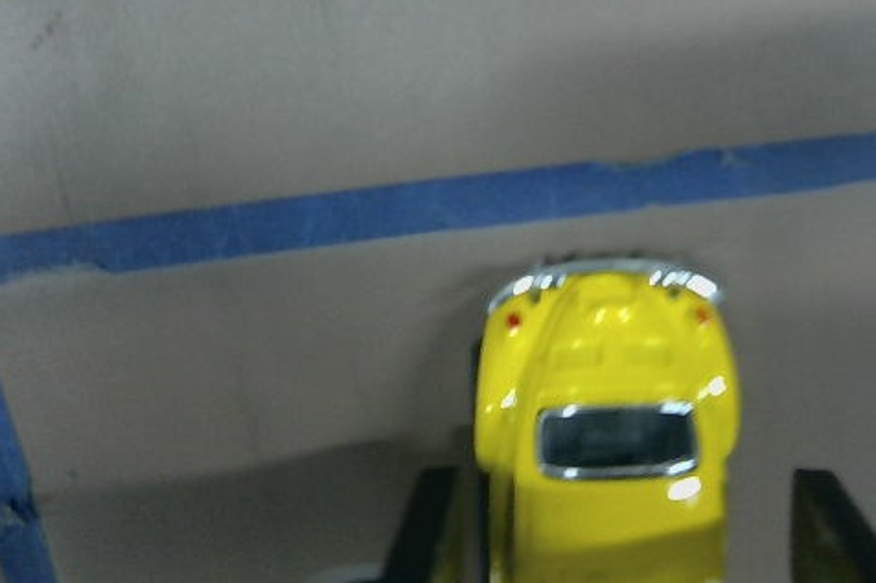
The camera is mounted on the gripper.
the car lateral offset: 0.4 cm to the left
